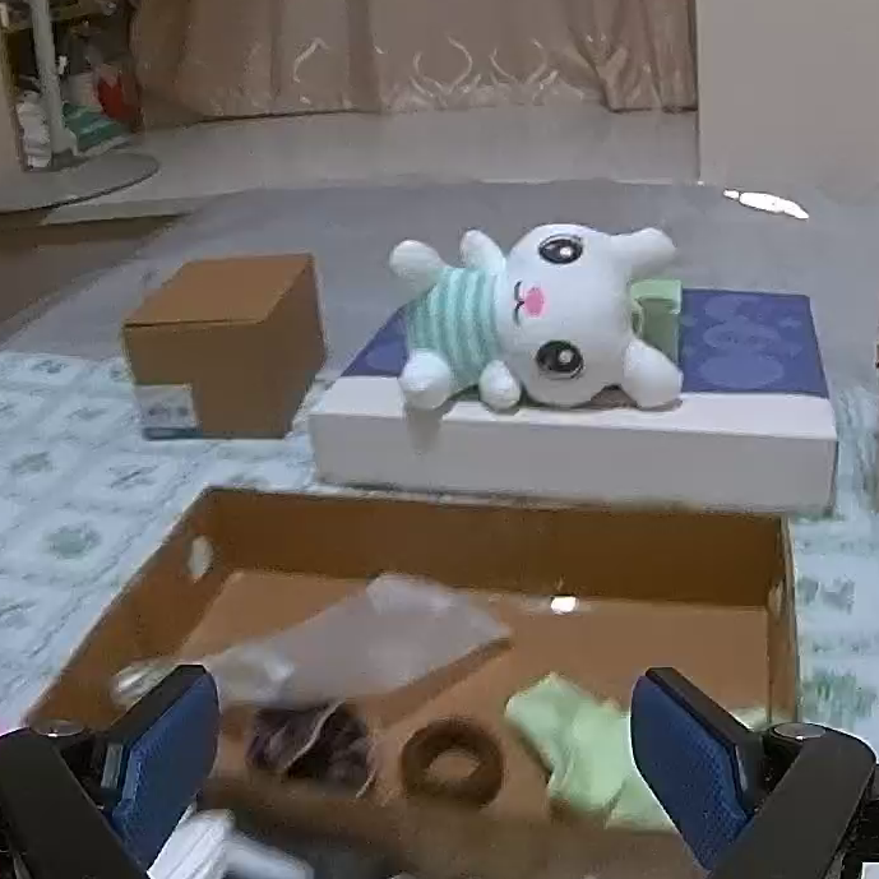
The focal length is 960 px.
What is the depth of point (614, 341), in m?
0.605
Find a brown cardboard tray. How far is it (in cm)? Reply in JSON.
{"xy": [685, 590], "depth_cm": 52.2}
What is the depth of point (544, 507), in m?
0.521
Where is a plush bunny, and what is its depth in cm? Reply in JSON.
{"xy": [537, 319], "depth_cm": 60.6}
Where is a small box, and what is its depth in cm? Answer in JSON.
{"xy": [225, 348], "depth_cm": 72.9}
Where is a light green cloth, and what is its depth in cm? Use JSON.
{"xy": [579, 734], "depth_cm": 43.6}
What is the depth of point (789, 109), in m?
1.287
